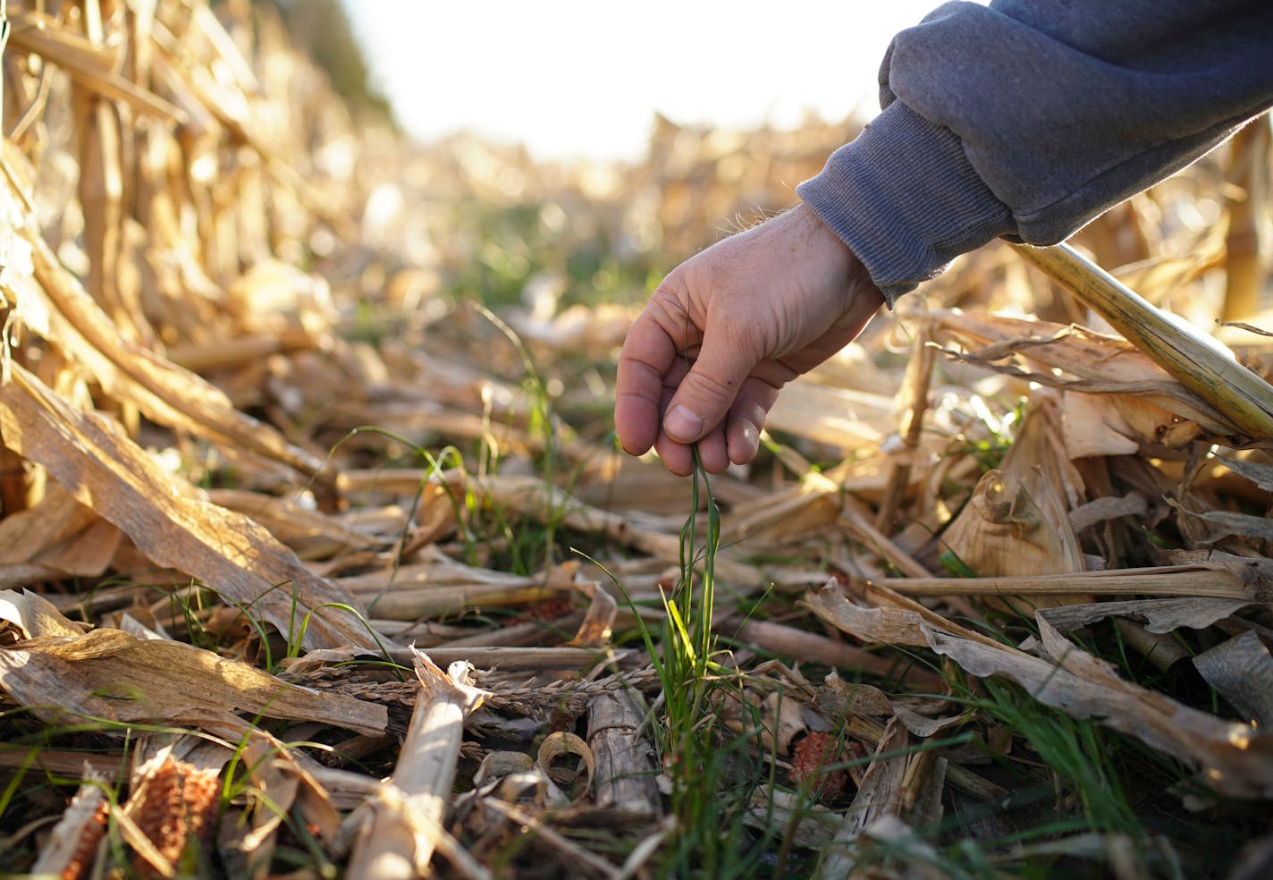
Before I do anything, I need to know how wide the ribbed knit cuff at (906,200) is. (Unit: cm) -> The estimated width of the ribbed knit cuff at (906,200) is 8.7 cm.
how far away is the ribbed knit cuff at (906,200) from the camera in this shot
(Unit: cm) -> The camera depth at the ribbed knit cuff at (906,200) is 47.1 cm.
